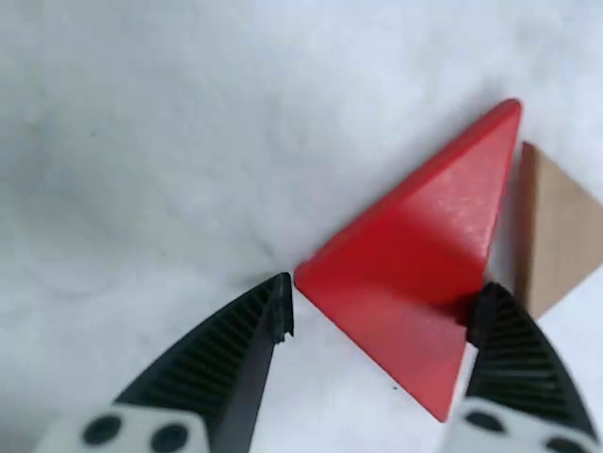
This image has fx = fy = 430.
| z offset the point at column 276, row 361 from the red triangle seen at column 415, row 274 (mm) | 28 |
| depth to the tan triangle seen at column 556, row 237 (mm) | 119 |
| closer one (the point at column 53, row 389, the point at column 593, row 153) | point at column 593, row 153 |
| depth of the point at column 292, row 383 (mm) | 151 |
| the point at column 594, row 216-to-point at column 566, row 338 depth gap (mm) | 24 |
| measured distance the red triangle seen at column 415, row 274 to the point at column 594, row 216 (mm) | 51 |
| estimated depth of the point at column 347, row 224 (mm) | 126 |
